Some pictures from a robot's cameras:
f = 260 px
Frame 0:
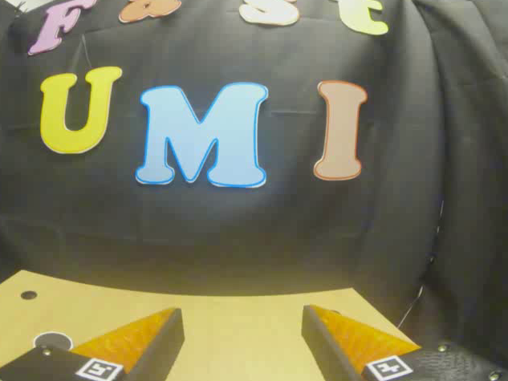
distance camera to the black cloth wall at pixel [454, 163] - 30 inches
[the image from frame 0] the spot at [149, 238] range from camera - 30 inches
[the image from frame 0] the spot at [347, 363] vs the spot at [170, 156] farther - the spot at [170, 156]
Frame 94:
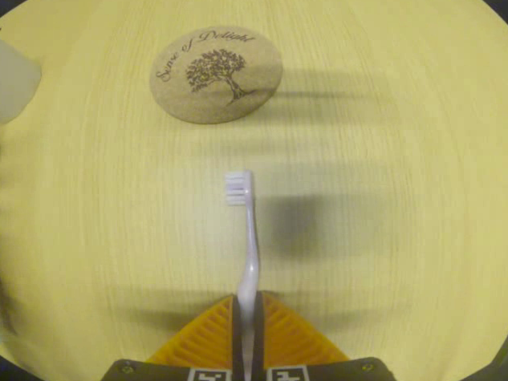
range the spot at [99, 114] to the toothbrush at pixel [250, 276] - 7 inches
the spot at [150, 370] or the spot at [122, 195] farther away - the spot at [122, 195]
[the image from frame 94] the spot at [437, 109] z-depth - 6 inches
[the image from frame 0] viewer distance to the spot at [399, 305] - 34 inches
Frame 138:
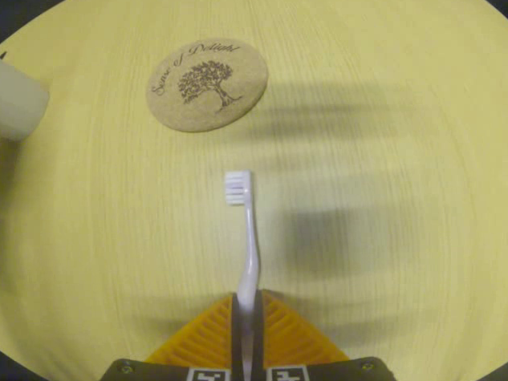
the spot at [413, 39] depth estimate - 6 inches
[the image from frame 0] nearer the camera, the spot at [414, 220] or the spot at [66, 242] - the spot at [66, 242]
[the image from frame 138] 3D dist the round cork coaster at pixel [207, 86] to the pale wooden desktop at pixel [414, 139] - 6 inches
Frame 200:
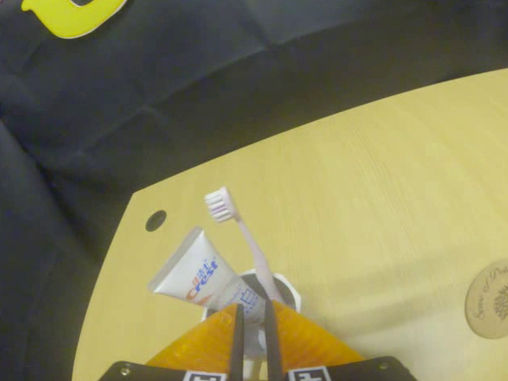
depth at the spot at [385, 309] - 8 inches
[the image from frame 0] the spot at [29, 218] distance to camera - 26 inches
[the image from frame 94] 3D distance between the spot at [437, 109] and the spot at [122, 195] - 10 inches
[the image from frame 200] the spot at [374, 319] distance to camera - 8 inches
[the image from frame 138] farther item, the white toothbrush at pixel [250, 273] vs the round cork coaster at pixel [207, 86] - the round cork coaster
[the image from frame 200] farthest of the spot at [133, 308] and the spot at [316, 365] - the spot at [133, 308]
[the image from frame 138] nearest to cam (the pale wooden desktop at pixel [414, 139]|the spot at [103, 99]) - the pale wooden desktop at pixel [414, 139]
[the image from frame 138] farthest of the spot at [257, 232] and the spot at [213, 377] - the spot at [257, 232]
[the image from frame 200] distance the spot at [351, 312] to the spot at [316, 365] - 7 inches
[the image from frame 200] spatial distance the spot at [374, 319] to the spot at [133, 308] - 15 inches
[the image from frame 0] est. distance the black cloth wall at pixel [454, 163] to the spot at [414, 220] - 12 inches
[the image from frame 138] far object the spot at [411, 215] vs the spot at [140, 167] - the spot at [140, 167]
